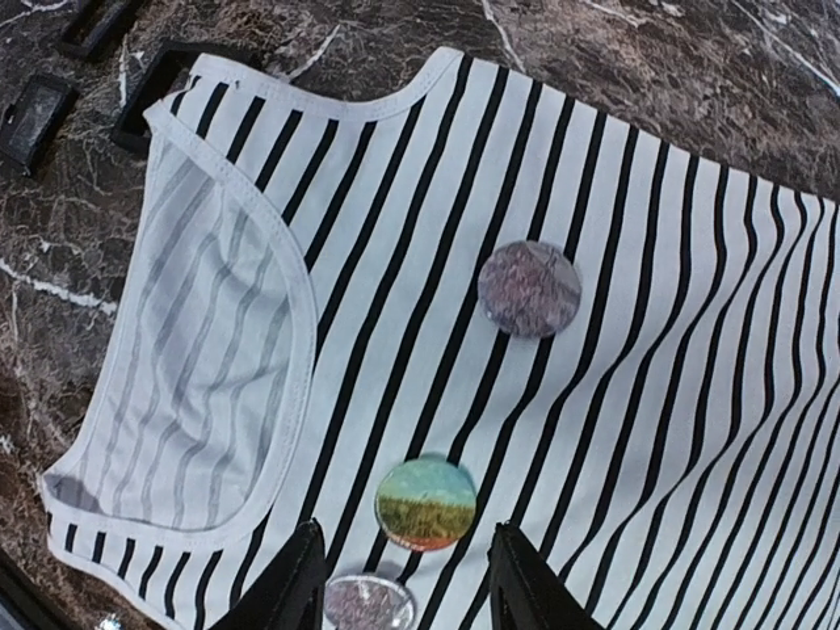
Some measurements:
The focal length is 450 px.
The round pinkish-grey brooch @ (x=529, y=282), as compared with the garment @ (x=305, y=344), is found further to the right in the image.
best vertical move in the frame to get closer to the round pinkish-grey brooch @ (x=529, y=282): up
